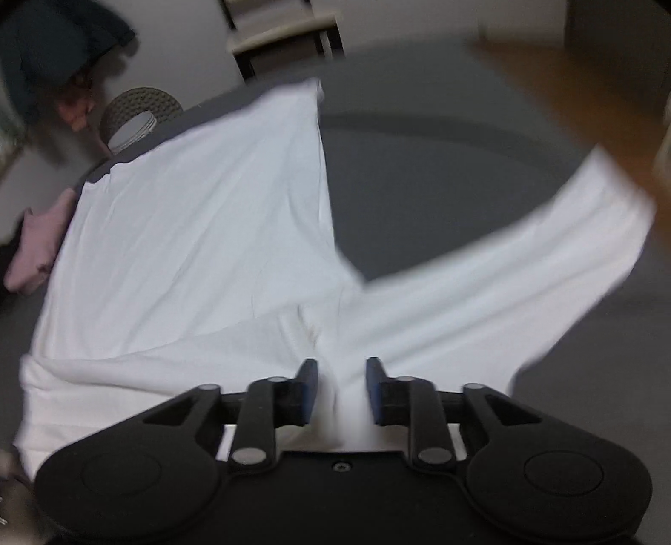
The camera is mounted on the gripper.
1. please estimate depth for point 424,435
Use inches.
2.4
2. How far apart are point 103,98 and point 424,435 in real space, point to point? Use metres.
1.857
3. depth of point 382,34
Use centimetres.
128.1
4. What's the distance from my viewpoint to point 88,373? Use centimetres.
23.2
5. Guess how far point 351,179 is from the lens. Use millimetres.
288
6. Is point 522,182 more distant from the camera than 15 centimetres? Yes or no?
yes
